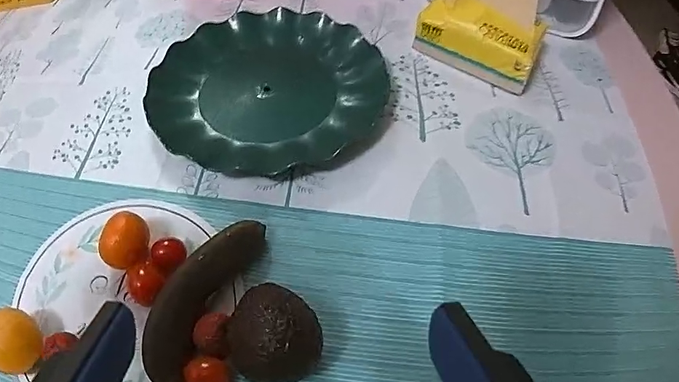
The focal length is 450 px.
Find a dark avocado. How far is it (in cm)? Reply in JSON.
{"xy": [275, 334], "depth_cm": 25.1}
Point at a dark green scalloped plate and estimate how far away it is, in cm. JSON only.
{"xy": [268, 94], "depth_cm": 43.5}
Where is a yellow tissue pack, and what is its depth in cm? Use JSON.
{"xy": [481, 43], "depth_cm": 41.0}
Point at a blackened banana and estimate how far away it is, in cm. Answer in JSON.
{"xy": [201, 294], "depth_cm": 29.7}
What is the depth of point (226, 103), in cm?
43.2
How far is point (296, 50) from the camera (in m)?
0.472
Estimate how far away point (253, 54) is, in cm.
47.3
